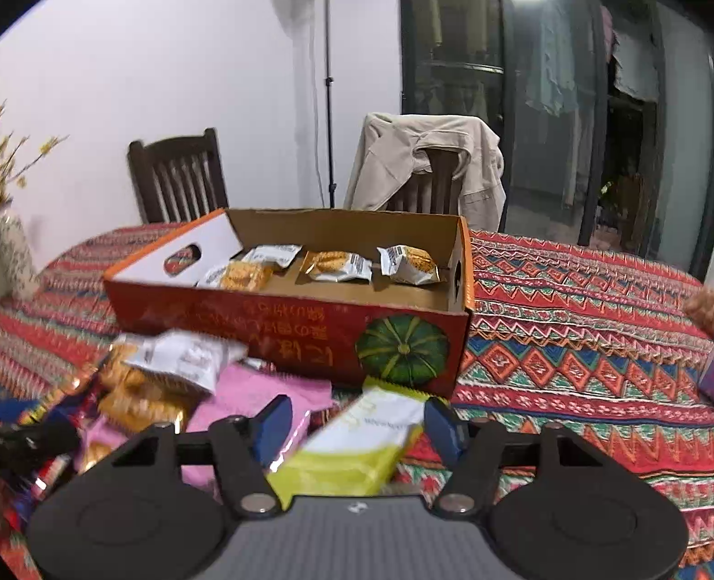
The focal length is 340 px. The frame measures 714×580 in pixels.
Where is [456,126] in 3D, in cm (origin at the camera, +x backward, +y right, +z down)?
(-104.0, 34.1, -57.4)

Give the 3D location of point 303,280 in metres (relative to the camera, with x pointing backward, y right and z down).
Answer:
(-0.385, -0.061, -0.011)

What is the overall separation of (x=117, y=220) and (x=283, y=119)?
1160mm

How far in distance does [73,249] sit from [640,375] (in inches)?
40.29

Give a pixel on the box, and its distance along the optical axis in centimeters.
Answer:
(286, 324), 21.9 centimeters

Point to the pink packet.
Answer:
[267, 392]

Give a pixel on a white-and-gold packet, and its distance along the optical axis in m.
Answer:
[177,360], 0.169 m

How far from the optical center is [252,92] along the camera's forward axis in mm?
1304

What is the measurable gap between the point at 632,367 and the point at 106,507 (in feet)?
1.165

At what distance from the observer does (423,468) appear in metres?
0.169

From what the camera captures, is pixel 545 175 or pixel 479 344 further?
pixel 545 175

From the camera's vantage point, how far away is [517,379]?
229 mm

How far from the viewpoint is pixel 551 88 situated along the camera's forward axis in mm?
1719

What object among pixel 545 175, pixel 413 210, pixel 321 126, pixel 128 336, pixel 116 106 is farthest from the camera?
pixel 545 175

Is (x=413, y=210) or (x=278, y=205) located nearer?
(x=413, y=210)

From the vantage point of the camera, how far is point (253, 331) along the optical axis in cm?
23.0

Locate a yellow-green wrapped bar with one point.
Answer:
(358, 446)

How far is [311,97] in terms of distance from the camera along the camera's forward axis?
5.478 feet

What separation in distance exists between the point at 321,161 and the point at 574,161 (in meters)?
1.737

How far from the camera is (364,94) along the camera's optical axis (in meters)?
1.603

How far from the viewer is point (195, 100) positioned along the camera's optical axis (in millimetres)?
970
